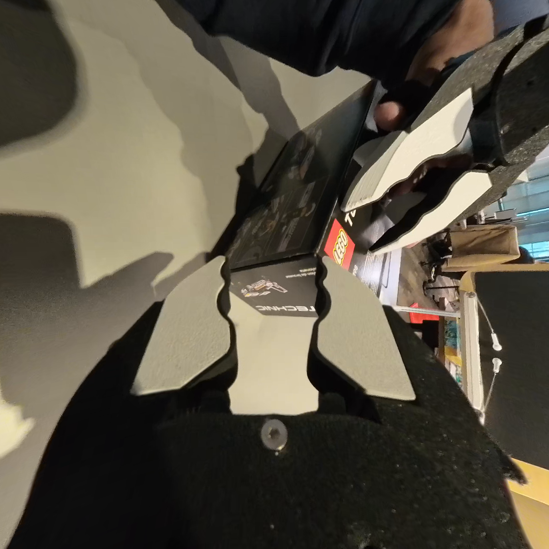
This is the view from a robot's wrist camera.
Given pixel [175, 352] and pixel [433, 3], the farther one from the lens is pixel [433, 3].
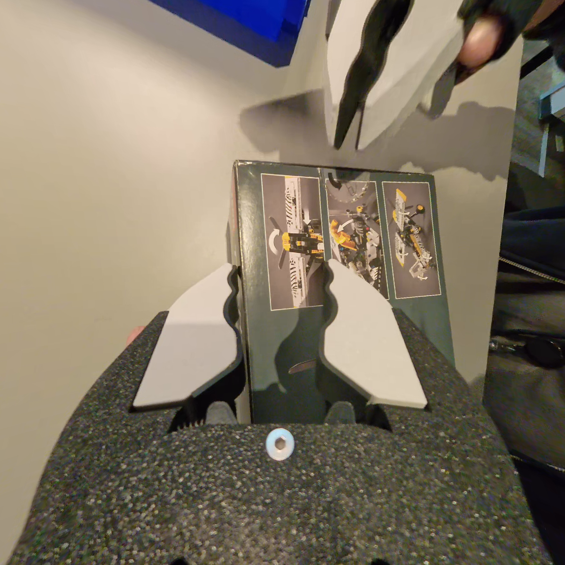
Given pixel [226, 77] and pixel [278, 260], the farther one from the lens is pixel [226, 77].
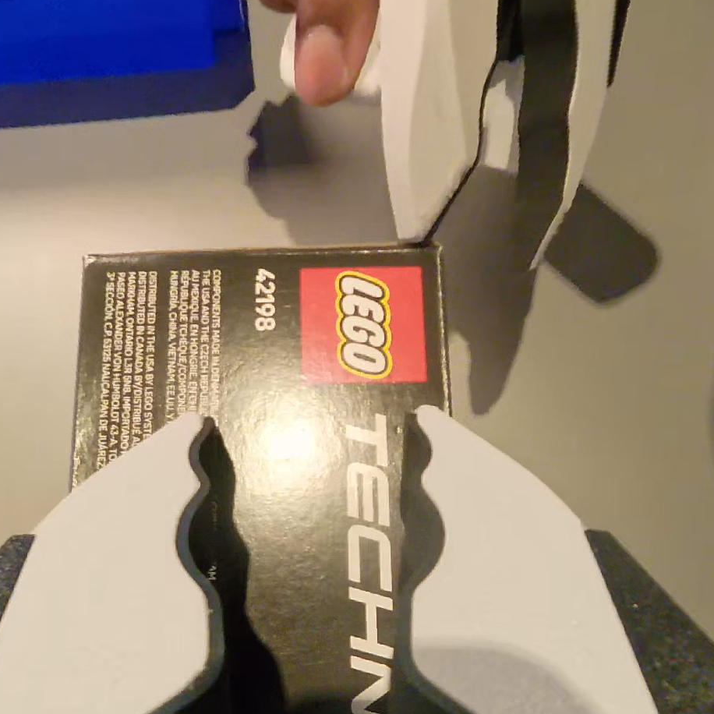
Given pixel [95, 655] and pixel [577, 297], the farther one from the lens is pixel [577, 297].
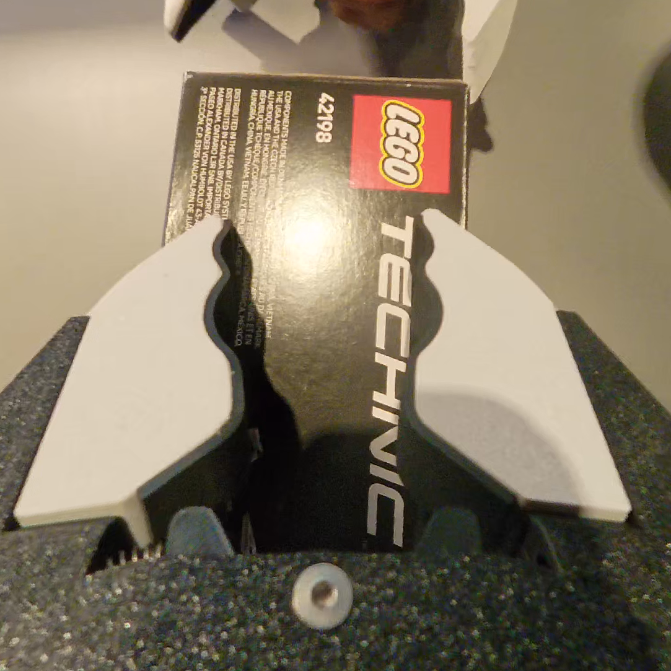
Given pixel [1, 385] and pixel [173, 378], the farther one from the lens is pixel [1, 385].
